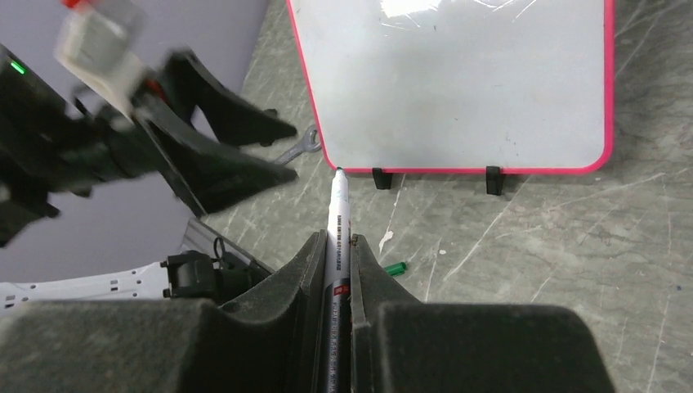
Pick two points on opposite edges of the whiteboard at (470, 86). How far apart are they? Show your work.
Physical size: about 34.6 cm
Edge pixels: (308, 86), (612, 86)
Apparent size = 612 - 308 = 304 px
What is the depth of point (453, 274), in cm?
40.0
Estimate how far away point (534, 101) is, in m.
0.32
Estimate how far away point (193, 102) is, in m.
0.31
